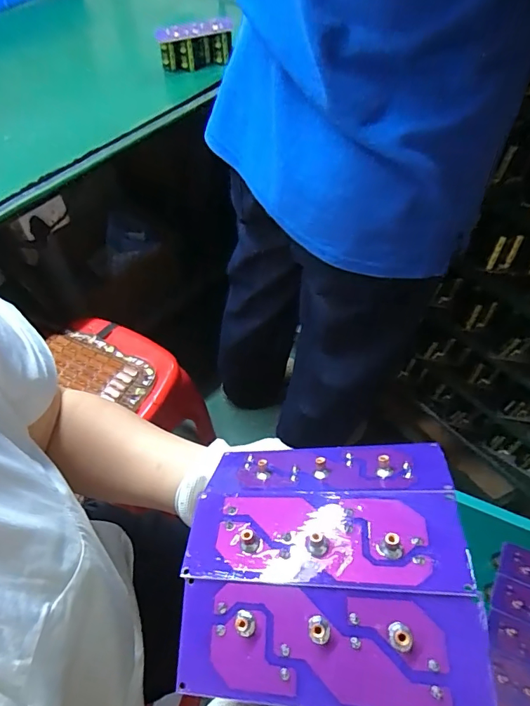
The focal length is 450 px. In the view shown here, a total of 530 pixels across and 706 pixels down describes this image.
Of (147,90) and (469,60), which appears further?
(147,90)

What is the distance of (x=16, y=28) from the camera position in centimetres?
115.3

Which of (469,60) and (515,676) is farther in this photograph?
(515,676)

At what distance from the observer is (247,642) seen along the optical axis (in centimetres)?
19.6

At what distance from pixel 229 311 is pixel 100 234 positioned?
24.25 inches

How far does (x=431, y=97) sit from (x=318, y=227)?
15.6 centimetres

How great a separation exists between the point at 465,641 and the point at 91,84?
1313 millimetres

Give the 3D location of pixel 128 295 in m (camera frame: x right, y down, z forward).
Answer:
(-0.441, -0.173, 1.426)

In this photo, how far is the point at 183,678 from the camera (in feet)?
0.627

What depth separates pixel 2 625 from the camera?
182mm

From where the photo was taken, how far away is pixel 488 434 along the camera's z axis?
3.240 ft

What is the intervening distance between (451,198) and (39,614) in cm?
53.2

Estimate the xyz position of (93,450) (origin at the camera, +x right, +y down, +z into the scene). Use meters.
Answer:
(-0.150, 0.085, 0.366)

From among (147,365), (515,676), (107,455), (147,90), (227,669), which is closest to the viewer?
(227,669)

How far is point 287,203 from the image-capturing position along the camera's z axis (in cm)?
56.4

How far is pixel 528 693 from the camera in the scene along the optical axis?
1.927ft

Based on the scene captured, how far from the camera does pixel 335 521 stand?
0.230 metres

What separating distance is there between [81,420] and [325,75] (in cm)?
37.4

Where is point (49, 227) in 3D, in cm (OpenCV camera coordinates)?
(-39.2, -22.1, 81.6)

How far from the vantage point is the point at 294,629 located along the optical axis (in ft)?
0.643

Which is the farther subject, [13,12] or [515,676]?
[13,12]

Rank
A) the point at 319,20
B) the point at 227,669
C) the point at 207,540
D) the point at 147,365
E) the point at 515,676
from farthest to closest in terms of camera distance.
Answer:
the point at 147,365 > the point at 515,676 > the point at 319,20 > the point at 207,540 > the point at 227,669

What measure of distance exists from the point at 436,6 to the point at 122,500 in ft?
1.520
